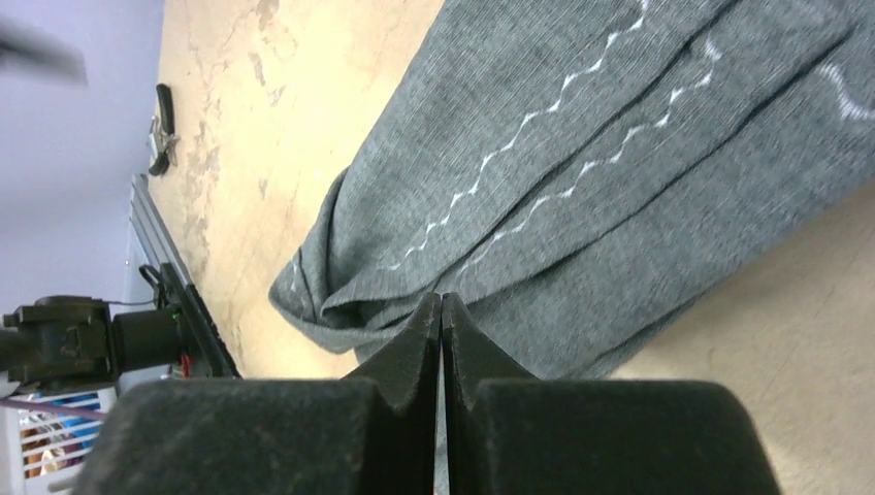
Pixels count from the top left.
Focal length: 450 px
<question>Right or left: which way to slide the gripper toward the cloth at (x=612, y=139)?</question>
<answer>right</answer>
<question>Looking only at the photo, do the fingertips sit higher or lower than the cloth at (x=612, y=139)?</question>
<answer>lower</answer>
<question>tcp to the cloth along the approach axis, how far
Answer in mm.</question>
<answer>42 millimeters</answer>
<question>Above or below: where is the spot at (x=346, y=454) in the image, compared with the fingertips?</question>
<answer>below</answer>
